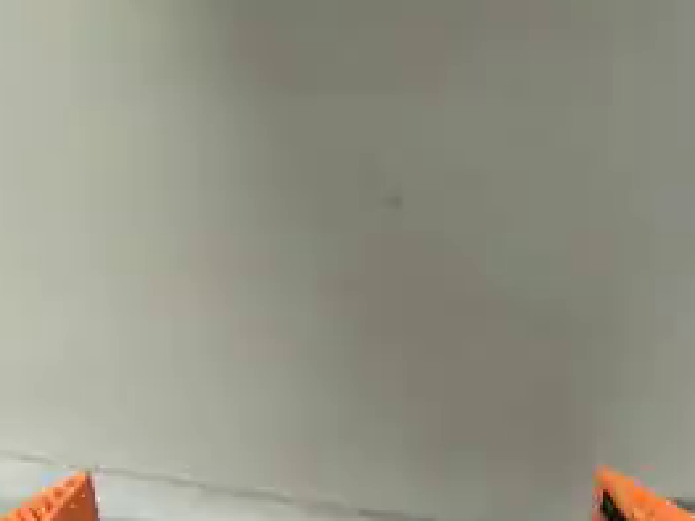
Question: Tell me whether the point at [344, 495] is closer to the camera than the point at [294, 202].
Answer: nope

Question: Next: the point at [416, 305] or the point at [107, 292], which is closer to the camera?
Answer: the point at [416, 305]

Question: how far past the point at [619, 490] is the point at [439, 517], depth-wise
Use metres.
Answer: roughly 0.203 m

